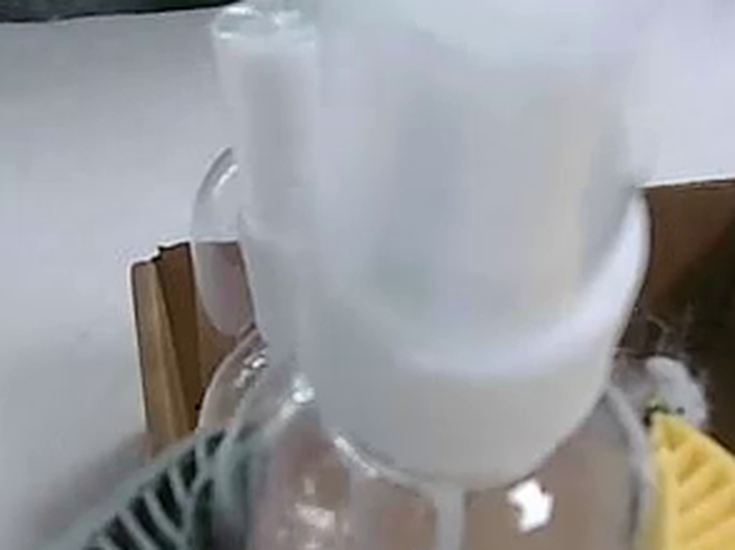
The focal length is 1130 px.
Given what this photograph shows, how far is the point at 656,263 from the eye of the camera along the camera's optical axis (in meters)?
0.296

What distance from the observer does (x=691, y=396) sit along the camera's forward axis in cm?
29.2

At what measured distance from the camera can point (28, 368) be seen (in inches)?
12.08

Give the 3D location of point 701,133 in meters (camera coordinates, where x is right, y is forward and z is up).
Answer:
(0.122, 0.408, 0.051)

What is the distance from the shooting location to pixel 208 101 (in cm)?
41.1

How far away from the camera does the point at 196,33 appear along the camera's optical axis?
0.444 meters

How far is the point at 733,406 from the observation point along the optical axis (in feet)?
0.959

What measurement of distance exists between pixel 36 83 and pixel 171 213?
3.61 inches

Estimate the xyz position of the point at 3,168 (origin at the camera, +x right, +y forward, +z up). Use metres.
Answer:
(-0.119, 0.375, 0.035)

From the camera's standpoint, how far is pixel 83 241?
1.145 feet

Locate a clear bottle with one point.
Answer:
(436, 546)

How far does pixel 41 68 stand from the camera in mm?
419
